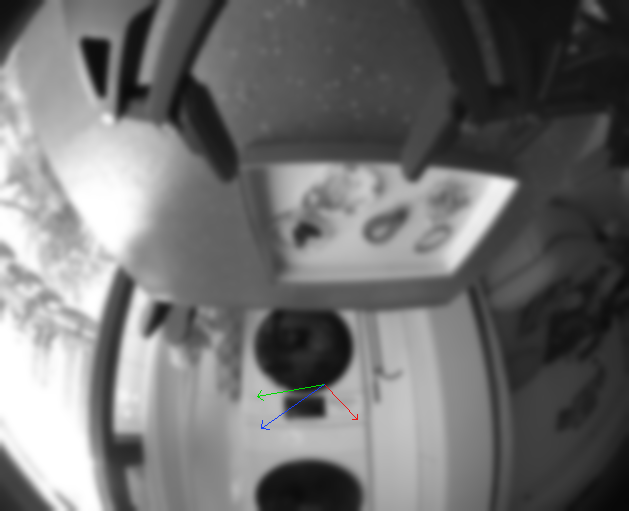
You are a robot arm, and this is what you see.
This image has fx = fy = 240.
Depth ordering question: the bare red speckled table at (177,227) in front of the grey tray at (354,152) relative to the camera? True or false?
false
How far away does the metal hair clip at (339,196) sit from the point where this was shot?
25.1 centimeters
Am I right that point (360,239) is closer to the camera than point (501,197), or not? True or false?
false
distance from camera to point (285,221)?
26.2 centimeters
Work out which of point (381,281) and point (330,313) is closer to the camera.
point (381,281)
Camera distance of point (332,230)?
30.1 centimeters
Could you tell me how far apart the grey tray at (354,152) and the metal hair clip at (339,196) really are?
6.6 centimeters
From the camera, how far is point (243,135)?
19.4 centimeters
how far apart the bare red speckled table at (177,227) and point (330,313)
107.8 centimeters
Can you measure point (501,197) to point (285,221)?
25.7 centimeters
